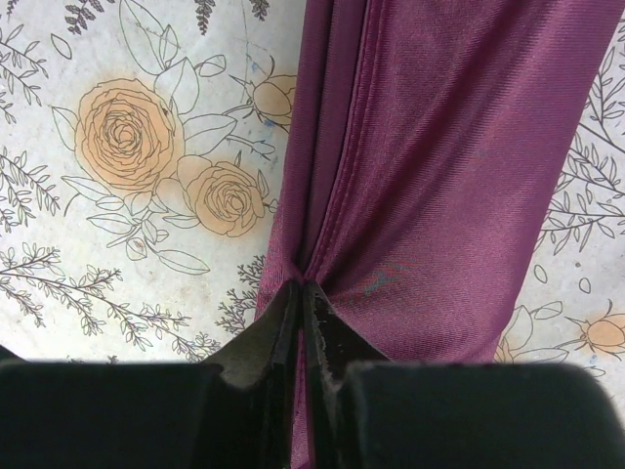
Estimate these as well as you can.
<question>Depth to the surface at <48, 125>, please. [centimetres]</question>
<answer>14.8 centimetres</answer>
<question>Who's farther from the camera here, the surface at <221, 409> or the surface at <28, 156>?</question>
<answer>the surface at <28, 156></answer>
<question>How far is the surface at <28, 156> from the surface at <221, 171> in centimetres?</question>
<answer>7.4 centimetres</answer>
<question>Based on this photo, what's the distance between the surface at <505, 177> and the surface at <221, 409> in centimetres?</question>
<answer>12.6 centimetres</answer>
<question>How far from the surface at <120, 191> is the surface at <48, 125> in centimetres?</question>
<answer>3.4 centimetres</answer>
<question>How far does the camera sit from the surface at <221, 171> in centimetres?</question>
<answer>14.6 centimetres</answer>
